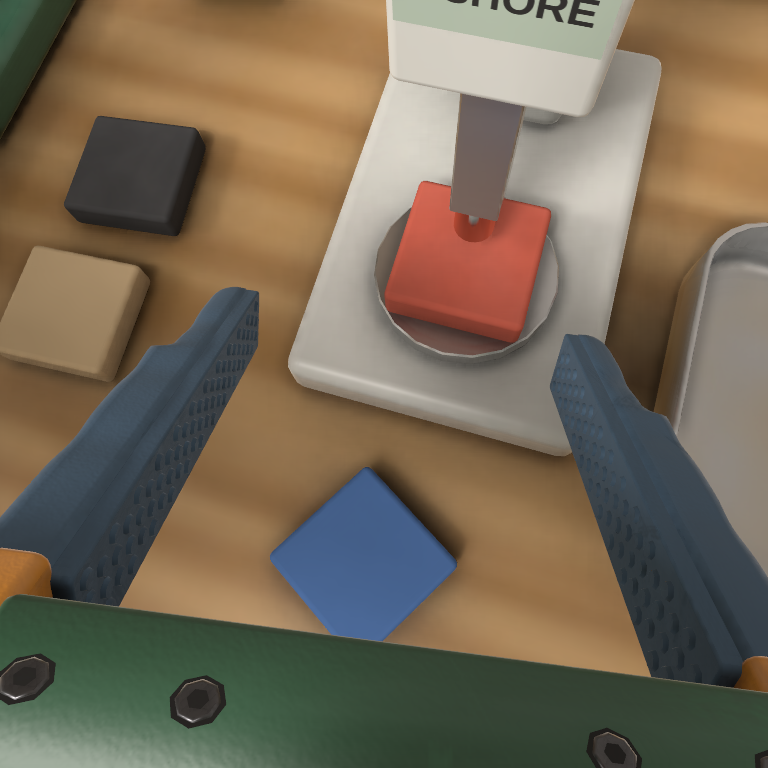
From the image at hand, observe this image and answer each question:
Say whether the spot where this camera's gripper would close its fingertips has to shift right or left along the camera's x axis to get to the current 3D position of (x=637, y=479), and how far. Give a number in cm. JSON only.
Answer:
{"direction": "right", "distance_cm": 3.8}

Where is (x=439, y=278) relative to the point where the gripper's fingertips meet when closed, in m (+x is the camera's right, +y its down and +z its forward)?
(0.017, -0.032, 0.093)

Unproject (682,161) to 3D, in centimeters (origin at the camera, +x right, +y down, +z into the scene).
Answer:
(16.3, -12.1, 33.8)

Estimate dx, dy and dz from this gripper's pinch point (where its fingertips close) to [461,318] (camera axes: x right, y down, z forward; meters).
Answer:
(0.026, -0.015, 0.091)

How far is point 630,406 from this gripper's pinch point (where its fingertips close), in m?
0.061

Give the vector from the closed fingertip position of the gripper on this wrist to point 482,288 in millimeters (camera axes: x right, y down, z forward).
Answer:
(35, -28, 91)

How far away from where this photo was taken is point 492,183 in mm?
202

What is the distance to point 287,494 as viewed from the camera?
0.295 meters

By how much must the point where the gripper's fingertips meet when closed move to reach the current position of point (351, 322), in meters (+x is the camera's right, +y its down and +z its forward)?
(-0.022, -0.017, 0.119)

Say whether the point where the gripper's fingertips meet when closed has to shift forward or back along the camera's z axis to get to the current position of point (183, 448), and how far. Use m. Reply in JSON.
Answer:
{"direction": "back", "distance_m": 0.053}

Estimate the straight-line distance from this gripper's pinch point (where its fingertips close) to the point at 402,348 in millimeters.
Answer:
115

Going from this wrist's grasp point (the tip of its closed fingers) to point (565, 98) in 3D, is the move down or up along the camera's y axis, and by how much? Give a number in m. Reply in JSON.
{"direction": "up", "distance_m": 0.053}

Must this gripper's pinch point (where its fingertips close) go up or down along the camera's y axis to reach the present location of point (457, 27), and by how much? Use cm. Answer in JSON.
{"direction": "up", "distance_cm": 6.4}

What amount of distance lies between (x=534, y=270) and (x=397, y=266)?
0.058 m

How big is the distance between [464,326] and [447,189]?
62mm

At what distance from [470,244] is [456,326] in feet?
0.116

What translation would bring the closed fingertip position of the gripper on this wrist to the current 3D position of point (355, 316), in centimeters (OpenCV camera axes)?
(-2.0, -1.9, 12.0)

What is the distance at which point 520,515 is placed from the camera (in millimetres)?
288

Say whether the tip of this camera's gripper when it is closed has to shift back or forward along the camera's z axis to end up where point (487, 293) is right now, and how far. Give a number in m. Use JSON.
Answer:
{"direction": "forward", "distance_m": 0.090}

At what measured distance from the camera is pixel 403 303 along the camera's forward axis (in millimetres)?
261
